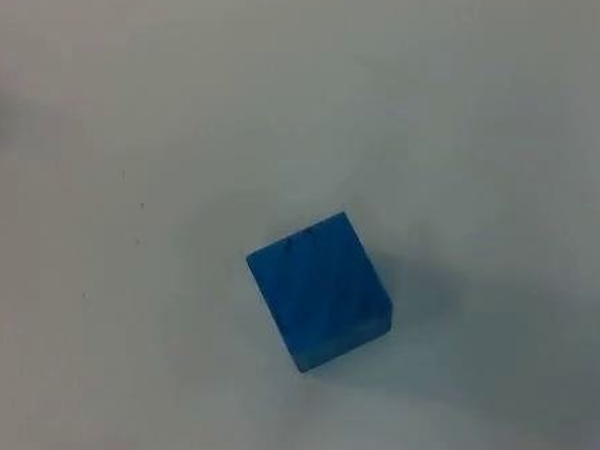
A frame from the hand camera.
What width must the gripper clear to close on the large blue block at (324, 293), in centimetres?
4.7 centimetres
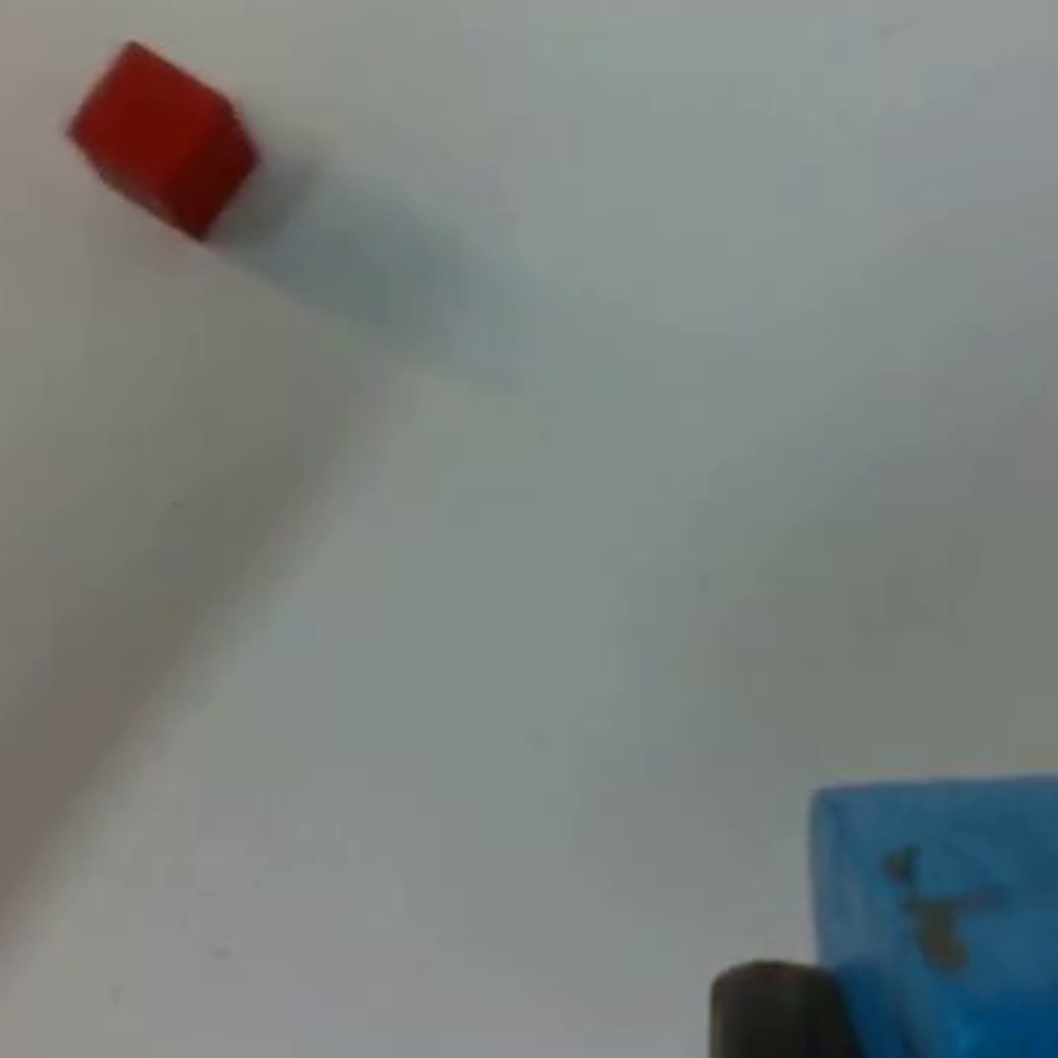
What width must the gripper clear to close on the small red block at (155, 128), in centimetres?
3.8 centimetres
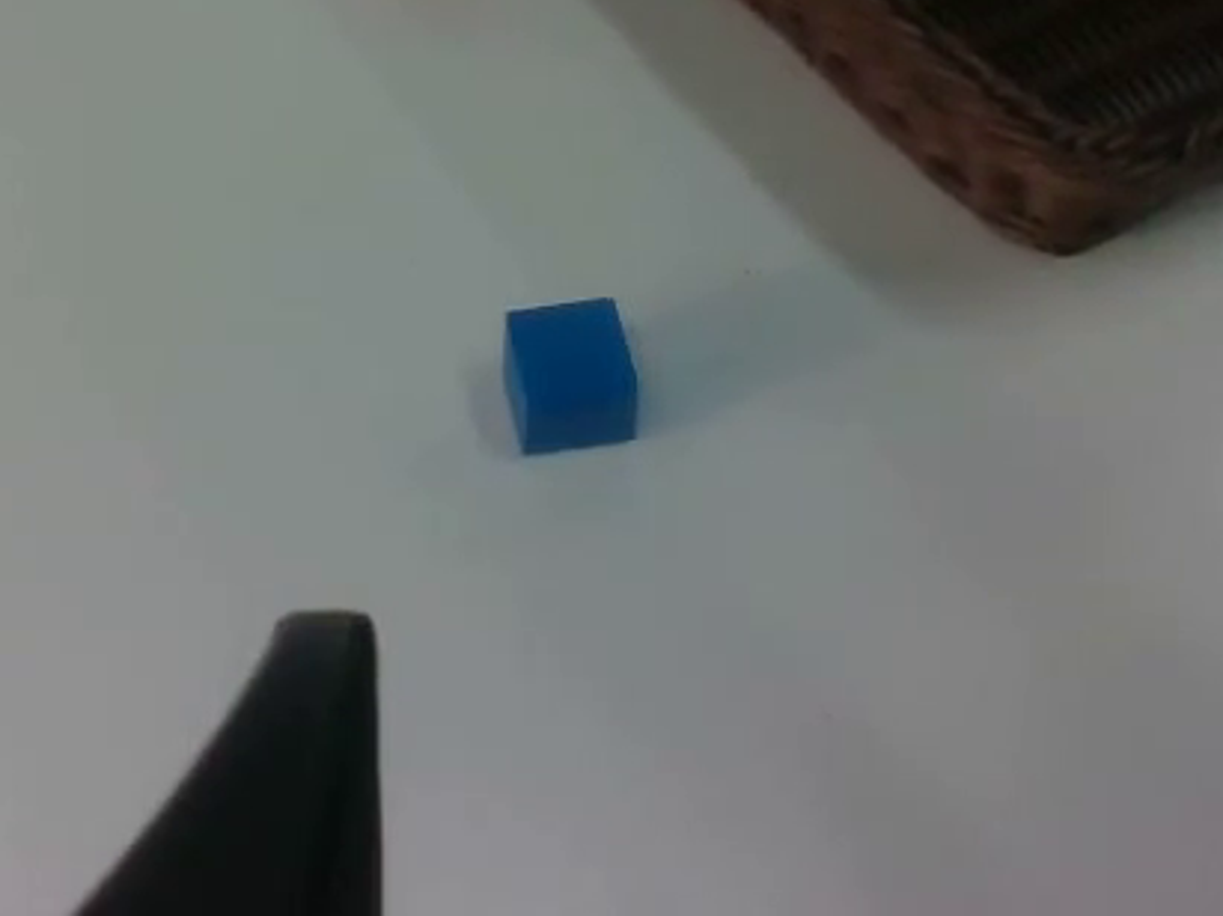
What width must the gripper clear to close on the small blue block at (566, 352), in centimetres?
3.2 centimetres
